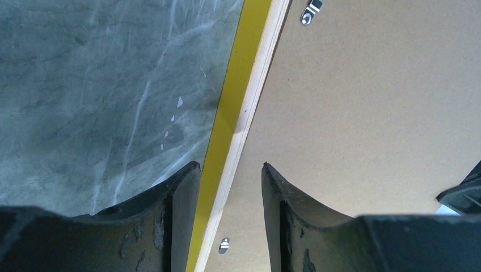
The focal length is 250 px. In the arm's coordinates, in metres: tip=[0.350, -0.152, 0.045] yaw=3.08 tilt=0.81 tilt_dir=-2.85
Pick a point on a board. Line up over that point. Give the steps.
Board: pixel (368, 113)
Spot straight below the gripper: (195, 140)
Gap right in the image ~ 0.141 m
Gap up in the image ~ -0.007 m, ignoring height (the point only appears above the landing spot because of the viewpoint)
Image right, in the arm's axes = (cos(yaw), sin(yaw)) = (cos(3.08), sin(3.08)) = (-0.998, 0.062)
Image up, in the arm's axes = (-sin(yaw), cos(yaw)) = (-0.062, -0.998)
Move = gap right * image right + gap up * image up = 0.141 * (-0.998, 0.062) + (-0.007) * (-0.062, -0.998) = (-0.140, 0.016) m
Target = tip + move = (0.350, -0.152) + (-0.140, 0.016) = (0.210, -0.136) m
Distance to move = sqrt((-0.140)**2 + 0.016**2) = 0.141 m
Lined up to begin with (within 0.02 m)? 0.141 >= 0.02, so no
